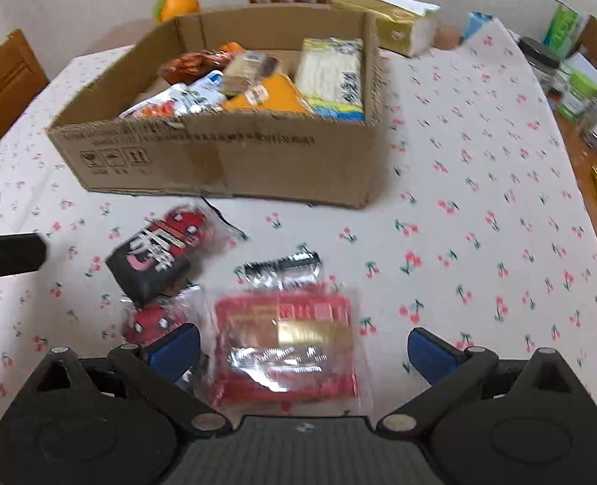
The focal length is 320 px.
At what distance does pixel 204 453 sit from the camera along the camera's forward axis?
4.6cm

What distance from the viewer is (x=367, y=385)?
0.170 meters

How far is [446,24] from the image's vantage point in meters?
0.475

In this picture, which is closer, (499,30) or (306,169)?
(306,169)

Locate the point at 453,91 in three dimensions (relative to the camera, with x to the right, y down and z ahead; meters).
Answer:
(0.187, -0.186, 0.331)

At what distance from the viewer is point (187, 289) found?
203mm

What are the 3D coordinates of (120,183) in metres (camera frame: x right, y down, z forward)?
(-0.149, -0.050, 0.238)

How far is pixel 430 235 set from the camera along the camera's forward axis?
22.2 cm

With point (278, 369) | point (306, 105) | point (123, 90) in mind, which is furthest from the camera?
point (123, 90)

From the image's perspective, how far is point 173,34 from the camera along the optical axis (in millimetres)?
331

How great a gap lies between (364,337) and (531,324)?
12.8cm

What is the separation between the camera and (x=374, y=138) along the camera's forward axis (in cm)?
17.4

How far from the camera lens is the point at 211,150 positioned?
19.7 cm

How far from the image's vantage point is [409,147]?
27.0cm

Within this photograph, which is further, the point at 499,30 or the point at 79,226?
the point at 499,30

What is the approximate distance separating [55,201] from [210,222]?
184 millimetres

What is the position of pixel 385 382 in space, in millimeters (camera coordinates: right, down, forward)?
(50, 81, 170)

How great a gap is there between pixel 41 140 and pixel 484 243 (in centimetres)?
50.5

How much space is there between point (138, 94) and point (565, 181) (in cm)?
47.4

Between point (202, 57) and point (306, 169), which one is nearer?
point (306, 169)

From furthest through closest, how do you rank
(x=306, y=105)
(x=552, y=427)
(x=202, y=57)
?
(x=202, y=57) > (x=306, y=105) > (x=552, y=427)

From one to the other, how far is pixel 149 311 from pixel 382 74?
0.351m

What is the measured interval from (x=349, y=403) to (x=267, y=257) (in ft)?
0.351
